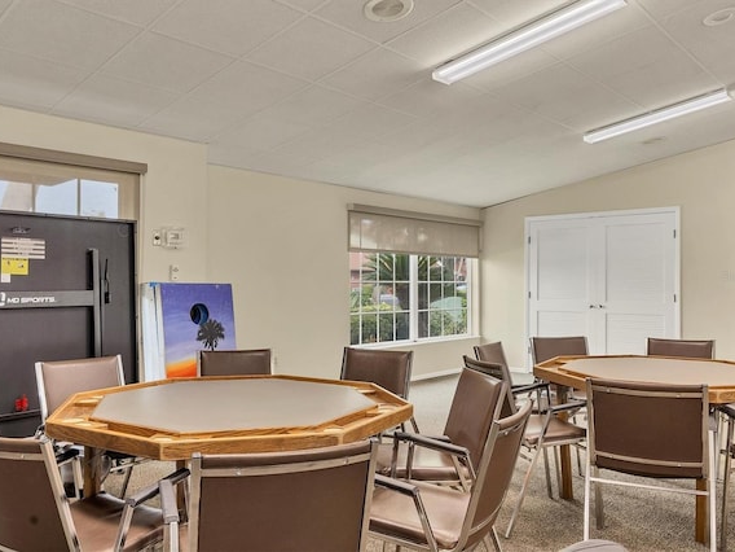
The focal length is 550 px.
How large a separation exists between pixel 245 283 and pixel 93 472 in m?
3.34

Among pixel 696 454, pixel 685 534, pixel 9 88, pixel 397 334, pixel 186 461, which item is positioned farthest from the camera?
pixel 397 334

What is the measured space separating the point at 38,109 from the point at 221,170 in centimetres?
171

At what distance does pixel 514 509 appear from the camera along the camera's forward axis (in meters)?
2.92

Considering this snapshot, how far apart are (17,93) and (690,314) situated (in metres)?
6.91

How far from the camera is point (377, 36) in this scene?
3239 millimetres

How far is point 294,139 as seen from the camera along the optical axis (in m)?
4.74

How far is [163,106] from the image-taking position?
387 cm

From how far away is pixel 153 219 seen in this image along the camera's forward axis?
4347mm

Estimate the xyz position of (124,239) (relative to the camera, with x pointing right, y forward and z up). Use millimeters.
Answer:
(-1830, 4094, 278)

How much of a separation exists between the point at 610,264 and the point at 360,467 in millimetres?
6534

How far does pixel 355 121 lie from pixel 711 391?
10.2 feet

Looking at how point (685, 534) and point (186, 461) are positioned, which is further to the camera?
point (685, 534)

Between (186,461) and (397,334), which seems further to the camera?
(397,334)

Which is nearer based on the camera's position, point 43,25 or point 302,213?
point 43,25

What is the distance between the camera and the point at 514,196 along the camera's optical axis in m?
7.75

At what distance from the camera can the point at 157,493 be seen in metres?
1.63

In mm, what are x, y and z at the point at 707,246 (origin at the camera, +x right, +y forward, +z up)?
(3901, 6404, 335)

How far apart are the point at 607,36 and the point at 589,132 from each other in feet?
6.50

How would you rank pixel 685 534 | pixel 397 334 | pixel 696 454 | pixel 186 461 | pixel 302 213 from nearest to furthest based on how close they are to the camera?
pixel 186 461 → pixel 696 454 → pixel 685 534 → pixel 302 213 → pixel 397 334

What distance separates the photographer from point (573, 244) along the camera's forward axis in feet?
24.2

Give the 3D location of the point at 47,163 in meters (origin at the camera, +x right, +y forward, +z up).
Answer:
(-2.28, 3.85, 0.80)

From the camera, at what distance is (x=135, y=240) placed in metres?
4.17
